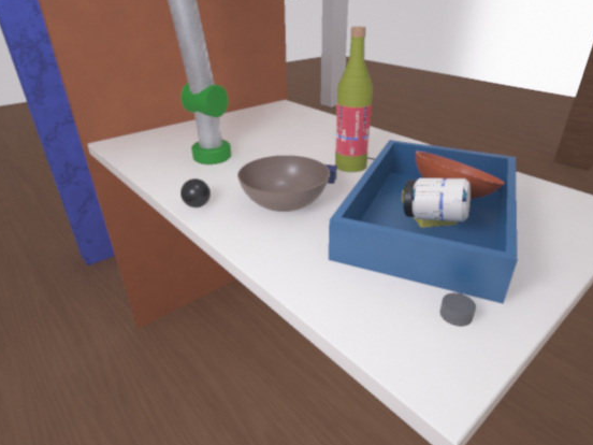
The camera's distance to the bowl near (284, 180) comes out to 86.2 cm.
The distance from the camera to the bottle near (353, 108) is 85.9 cm.
The camera's distance to the cylinder near (458, 310) comes out to 51.7 cm.
